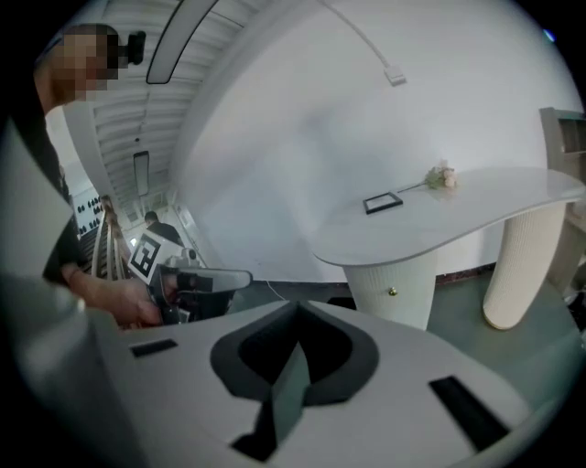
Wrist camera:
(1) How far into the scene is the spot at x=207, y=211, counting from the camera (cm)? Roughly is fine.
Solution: 175cm.
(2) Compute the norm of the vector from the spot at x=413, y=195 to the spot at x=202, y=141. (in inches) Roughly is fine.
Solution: 75in.
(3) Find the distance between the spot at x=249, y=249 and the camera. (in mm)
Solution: 1625mm.
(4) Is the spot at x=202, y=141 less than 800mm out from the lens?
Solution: No.
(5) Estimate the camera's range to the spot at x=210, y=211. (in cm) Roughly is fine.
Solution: 171cm.
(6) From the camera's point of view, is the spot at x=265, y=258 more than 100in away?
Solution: No.
